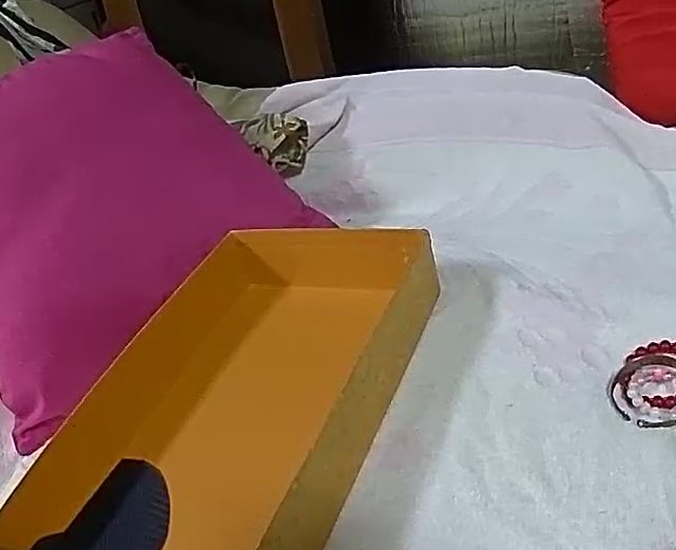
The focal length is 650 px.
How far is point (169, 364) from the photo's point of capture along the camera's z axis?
0.527 metres

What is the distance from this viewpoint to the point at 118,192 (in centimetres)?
57.1

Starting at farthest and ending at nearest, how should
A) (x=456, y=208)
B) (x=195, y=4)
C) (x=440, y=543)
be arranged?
(x=195, y=4)
(x=456, y=208)
(x=440, y=543)

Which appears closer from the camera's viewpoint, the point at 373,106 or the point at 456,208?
the point at 456,208

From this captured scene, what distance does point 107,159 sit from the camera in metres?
0.582

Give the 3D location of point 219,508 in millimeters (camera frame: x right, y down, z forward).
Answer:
(-82, 152, 406)

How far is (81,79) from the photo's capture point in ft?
2.050

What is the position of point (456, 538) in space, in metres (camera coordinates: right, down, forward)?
(0.064, 0.151, 0.344)

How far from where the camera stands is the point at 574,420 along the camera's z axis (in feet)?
1.291

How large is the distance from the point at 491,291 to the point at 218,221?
267mm

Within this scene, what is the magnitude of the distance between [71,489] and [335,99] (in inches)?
23.22

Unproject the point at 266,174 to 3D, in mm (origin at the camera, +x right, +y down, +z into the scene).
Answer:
(-79, -107, 695)

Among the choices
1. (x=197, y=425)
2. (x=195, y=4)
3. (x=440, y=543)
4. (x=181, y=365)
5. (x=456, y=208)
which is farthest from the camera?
(x=195, y=4)

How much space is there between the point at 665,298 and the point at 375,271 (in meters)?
0.243

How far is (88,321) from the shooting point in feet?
1.709

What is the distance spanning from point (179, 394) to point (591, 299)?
0.341 meters

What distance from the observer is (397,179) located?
2.483ft

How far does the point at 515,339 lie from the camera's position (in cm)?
47.3

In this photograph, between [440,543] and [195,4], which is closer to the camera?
[440,543]

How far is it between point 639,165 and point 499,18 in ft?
1.925

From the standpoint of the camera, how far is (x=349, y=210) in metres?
0.774

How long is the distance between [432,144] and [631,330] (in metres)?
0.375

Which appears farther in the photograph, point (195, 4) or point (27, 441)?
point (195, 4)
